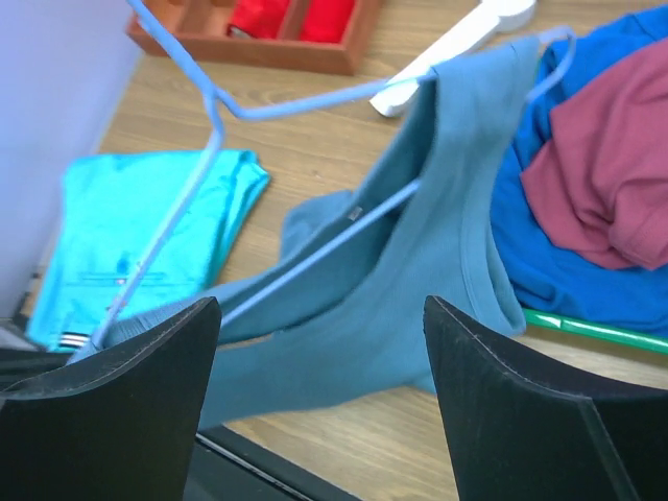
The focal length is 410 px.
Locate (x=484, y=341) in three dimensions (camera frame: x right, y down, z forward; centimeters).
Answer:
(3.5, 2.1, 9.8)

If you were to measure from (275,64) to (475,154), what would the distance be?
15.25 inches

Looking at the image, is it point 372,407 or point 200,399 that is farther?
point 372,407

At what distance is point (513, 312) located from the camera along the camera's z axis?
318 mm

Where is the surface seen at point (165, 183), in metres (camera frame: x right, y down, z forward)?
(-0.218, -0.088, 0.518)

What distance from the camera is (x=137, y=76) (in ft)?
2.040

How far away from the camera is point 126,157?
55.4 centimetres

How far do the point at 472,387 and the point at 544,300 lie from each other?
27.3 centimetres

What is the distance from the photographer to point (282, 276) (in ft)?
0.765

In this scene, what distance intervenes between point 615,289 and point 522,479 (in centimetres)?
31.8

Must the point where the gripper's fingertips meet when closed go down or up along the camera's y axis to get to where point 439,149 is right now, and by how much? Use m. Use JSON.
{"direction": "up", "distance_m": 0.075}

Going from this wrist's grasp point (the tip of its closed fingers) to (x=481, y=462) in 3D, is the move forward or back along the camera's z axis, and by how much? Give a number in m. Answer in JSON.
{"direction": "back", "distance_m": 0.059}

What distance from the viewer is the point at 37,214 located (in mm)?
608

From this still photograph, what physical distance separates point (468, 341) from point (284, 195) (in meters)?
0.415

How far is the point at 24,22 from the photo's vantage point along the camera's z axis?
1.731 feet

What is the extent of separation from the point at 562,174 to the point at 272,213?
0.306 meters

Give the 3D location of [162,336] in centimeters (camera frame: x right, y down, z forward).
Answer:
(-4.5, 2.2, 10.5)

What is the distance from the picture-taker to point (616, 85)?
0.315 m

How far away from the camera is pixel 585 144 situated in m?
0.328

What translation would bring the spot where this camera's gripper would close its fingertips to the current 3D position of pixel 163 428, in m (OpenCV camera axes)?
(-0.037, 0.024, -0.048)

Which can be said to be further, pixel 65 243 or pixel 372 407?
pixel 65 243

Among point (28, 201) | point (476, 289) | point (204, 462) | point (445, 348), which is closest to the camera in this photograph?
point (445, 348)

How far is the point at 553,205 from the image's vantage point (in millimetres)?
346

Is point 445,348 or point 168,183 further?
point 168,183

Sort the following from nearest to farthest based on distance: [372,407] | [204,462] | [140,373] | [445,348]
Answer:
[140,373], [445,348], [372,407], [204,462]

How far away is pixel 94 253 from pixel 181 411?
1.634 feet

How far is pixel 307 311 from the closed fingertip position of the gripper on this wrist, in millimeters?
123
